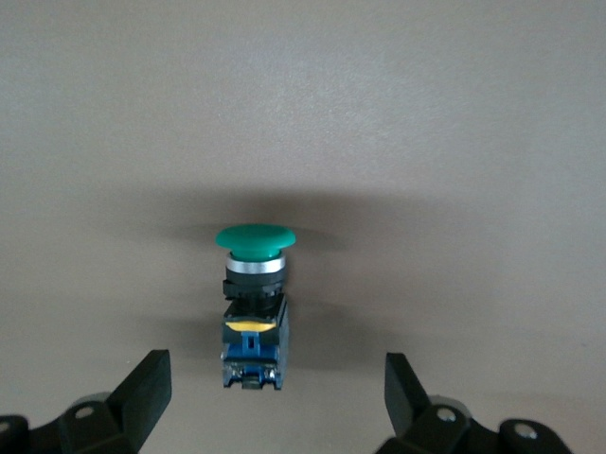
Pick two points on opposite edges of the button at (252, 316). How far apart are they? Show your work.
True size ≈ 8.2 cm
Edge pixels: (250, 389), (256, 224)
Size in pixels = √((256 - 250)² + (389 - 224)²) = 165 px
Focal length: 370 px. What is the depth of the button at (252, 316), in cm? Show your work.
Distance = focal length × true size / size in pixels = 370 × 8.2 / 165 = 18.4 cm
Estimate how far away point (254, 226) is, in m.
0.195
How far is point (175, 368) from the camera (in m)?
0.219
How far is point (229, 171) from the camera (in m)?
0.196
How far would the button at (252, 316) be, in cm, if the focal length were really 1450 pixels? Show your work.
Distance = focal length × true size / size in pixels = 1450 × 8.2 / 165 = 72.1 cm
